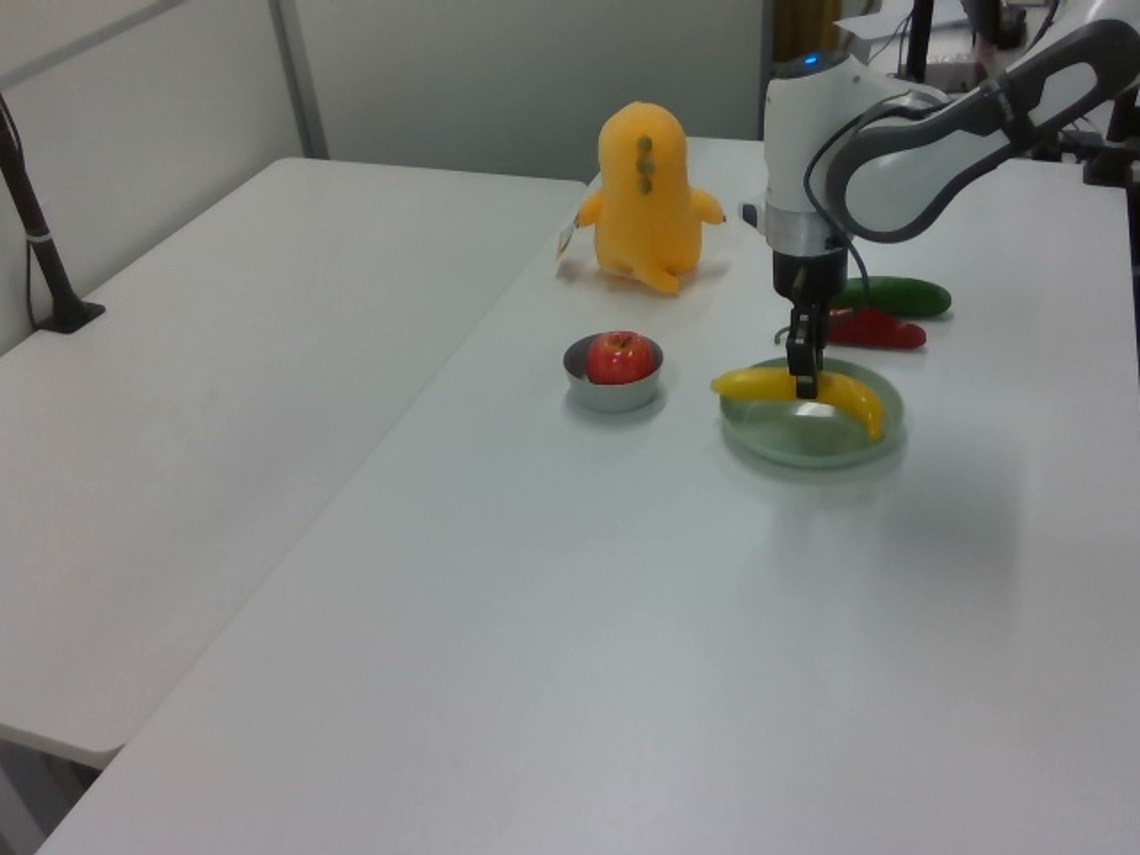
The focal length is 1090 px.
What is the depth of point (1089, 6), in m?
0.833
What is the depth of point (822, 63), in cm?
98.3
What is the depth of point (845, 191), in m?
0.928
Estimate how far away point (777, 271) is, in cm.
110.9
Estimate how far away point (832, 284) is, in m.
1.093
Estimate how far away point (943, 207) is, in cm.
91.6
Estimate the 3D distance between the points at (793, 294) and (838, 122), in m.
0.184
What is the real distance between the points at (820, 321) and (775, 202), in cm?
14.5
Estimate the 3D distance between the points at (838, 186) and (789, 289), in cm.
18.2
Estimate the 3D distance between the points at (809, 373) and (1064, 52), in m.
0.405
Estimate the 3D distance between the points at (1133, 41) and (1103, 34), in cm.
2.4
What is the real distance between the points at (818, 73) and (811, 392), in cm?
34.6
